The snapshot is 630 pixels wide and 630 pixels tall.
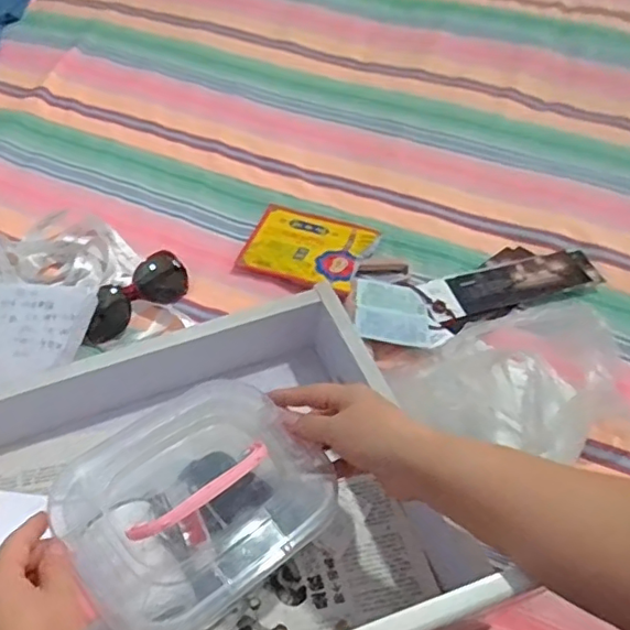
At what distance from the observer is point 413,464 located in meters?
0.420

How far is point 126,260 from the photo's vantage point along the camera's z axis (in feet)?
2.326

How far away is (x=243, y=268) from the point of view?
719 millimetres

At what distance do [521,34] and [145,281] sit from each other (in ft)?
2.329

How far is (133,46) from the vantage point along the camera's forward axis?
966mm

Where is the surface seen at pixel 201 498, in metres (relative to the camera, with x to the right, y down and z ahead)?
(-0.077, 0.123, 0.406)

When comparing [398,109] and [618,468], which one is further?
[398,109]

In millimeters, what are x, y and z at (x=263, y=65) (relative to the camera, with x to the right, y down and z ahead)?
(-82, -373, 967)

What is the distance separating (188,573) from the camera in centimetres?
46.3

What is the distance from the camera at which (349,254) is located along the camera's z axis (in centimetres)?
73.8

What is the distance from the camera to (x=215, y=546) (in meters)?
0.462

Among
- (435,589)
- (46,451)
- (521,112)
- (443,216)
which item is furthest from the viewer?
(521,112)

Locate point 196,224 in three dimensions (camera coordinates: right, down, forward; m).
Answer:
(-0.148, -0.111, 0.766)

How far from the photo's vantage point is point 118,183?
0.783 meters

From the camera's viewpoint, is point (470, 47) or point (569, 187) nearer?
point (569, 187)

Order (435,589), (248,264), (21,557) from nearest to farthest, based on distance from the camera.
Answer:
(21,557) → (435,589) → (248,264)

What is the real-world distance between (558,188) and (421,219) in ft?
0.581

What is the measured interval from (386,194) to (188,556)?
1.681 feet

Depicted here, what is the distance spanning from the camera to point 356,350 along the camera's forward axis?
565mm

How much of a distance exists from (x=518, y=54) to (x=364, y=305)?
0.564m

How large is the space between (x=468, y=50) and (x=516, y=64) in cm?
8.7

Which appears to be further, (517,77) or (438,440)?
(517,77)

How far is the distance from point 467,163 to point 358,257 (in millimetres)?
230
